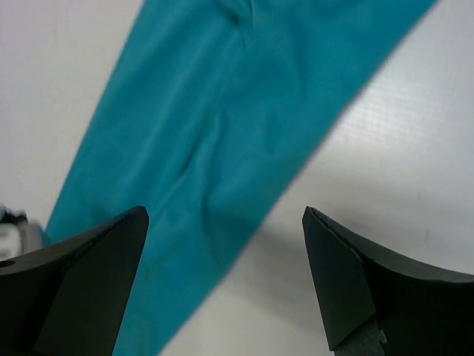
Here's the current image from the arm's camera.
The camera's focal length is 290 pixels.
> Ignoring left-right and up-down, how far ahead of the fingers along the gripper's pointing direction is the teal cloth at (226, 90)?
13.2 cm or so.
